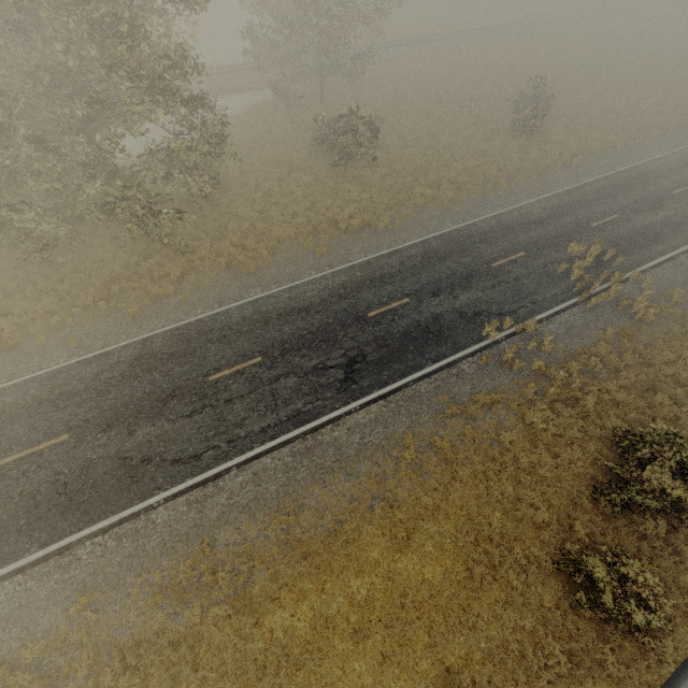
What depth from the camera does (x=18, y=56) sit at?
40.0 ft

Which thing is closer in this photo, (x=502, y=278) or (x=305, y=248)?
(x=502, y=278)

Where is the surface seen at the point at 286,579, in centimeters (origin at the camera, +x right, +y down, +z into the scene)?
(-173, 712, 1038)

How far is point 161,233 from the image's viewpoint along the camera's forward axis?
1619 cm

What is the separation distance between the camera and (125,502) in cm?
1135

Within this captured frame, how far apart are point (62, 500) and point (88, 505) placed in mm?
923

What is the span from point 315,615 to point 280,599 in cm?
113

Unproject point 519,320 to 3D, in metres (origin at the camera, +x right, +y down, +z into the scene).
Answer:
(8.10, -1.06, 15.84)

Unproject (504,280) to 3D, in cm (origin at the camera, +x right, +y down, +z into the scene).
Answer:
(807, -321, 1727)

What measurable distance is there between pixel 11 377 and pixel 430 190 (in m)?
23.4

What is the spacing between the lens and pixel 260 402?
43.9 feet

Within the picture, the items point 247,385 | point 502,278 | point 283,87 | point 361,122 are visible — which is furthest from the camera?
point 283,87

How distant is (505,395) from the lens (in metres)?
13.8

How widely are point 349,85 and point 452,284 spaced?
2727 cm

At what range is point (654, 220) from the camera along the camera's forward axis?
2009 centimetres

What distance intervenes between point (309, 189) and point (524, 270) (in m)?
14.1

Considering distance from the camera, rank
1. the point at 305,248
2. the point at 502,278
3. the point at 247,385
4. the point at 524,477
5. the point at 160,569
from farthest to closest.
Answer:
the point at 305,248 → the point at 502,278 → the point at 247,385 → the point at 524,477 → the point at 160,569

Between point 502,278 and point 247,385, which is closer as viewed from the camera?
point 247,385

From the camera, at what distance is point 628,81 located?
3412 centimetres

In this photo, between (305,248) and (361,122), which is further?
(361,122)

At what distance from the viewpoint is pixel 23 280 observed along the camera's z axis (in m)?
17.6

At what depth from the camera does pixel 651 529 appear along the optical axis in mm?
10922
